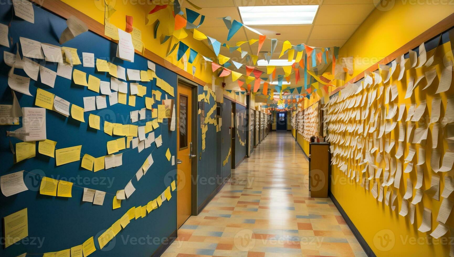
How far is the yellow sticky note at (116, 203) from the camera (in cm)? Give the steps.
Edges: (115, 195), (115, 209)
Physical size ≈ 10.4 cm
Size in the image = 209 - 195 = 14 px
Focal length ≈ 280 px
Distance = focal length · physical size / size in the image = 280 · 10.4 / 14 = 208.0 cm
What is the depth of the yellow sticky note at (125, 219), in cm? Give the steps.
Edges: (126, 212), (123, 228)
Physical size ≈ 13.6 cm
Size in the image = √((126 - 123)² + (228 - 212)²) = 16 px
Distance = focal length · physical size / size in the image = 280 · 13.6 / 16 = 238.0 cm
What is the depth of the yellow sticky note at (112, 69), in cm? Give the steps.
Edges: (107, 62), (117, 77)
Physical size ≈ 13.1 cm
Size in the image = √((117 - 107)² + (77 - 62)²) = 18 px
Distance = focal length · physical size / size in the image = 280 · 13.1 / 18 = 203.8 cm
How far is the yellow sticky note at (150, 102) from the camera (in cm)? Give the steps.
Edges: (149, 97), (149, 109)
Physical size ≈ 11.6 cm
Size in the image = 109 - 97 = 12 px
Distance = focal length · physical size / size in the image = 280 · 11.6 / 12 = 270.7 cm
